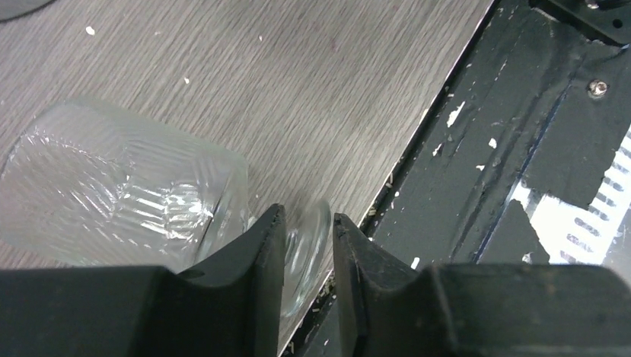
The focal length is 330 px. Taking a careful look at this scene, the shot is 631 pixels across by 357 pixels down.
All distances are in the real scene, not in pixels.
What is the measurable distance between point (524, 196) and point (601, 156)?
0.06 meters

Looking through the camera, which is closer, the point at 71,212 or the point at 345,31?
the point at 71,212

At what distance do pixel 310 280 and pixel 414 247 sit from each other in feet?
0.20

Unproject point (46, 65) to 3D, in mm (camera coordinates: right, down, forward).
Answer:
(-153, -64, 185)

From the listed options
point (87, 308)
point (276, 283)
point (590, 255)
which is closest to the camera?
point (87, 308)

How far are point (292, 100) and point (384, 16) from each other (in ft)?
0.26

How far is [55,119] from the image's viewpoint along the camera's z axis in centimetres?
11.8

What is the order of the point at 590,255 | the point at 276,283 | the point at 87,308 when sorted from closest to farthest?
1. the point at 87,308
2. the point at 276,283
3. the point at 590,255

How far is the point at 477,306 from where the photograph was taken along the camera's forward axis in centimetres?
3.2

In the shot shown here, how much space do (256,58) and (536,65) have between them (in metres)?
0.17

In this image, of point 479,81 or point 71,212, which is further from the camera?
point 479,81

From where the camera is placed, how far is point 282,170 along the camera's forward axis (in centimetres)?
18.8

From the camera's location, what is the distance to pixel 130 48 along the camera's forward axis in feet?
0.62

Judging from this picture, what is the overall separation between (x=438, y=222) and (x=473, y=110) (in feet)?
0.23

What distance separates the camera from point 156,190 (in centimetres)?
12.5

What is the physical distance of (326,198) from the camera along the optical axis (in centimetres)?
18.8

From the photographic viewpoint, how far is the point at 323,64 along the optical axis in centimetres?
19.6

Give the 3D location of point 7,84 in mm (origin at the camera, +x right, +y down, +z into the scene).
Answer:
(-172, -53, 183)

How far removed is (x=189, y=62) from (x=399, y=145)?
13.2 cm

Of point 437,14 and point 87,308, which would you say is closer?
point 87,308

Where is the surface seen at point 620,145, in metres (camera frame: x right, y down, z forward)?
(0.188, -0.020, 0.200)

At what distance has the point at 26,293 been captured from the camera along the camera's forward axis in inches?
1.27

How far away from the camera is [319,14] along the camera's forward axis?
19.9 centimetres
